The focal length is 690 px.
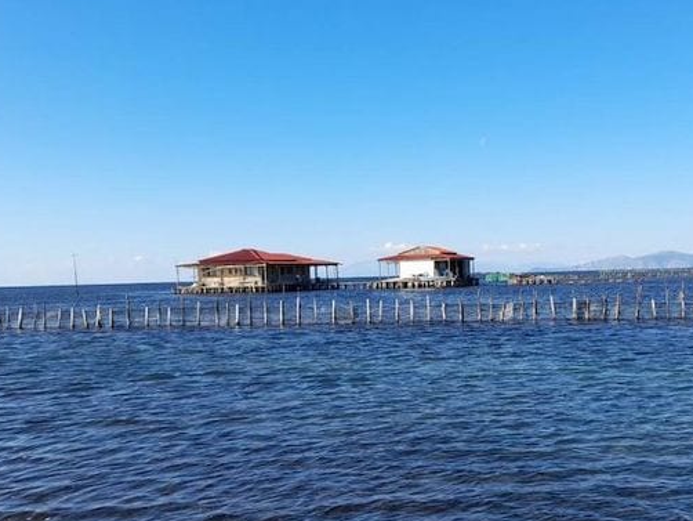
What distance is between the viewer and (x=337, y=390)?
25.8 metres

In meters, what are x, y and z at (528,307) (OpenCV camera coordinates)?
(18.51, 4.88, 68.14)

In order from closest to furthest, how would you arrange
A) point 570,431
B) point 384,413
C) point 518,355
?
1. point 570,431
2. point 384,413
3. point 518,355

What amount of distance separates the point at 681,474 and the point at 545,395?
369 inches

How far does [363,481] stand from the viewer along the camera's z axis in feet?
46.5

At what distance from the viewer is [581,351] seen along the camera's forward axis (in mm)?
33620

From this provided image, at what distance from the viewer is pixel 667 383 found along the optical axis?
23.5 metres

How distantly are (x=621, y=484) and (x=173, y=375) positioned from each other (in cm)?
2287

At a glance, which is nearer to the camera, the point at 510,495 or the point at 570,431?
the point at 510,495

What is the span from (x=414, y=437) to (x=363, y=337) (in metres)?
27.9

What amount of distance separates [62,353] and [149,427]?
24497mm

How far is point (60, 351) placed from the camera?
143 ft

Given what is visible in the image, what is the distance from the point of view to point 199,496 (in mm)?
13831

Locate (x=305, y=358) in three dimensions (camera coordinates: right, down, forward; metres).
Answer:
(-1.96, 5.11, 35.77)

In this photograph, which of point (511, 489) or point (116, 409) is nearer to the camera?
point (511, 489)

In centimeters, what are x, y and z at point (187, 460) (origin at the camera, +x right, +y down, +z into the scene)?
(-367, 475, 1669)

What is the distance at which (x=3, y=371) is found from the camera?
116ft

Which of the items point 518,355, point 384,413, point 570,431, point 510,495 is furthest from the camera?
point 518,355

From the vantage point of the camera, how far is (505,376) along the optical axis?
88.9 ft

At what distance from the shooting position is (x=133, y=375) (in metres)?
32.1

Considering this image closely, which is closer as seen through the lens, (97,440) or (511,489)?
(511,489)

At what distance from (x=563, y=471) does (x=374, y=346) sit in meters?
26.6

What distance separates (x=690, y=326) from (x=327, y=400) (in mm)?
31027
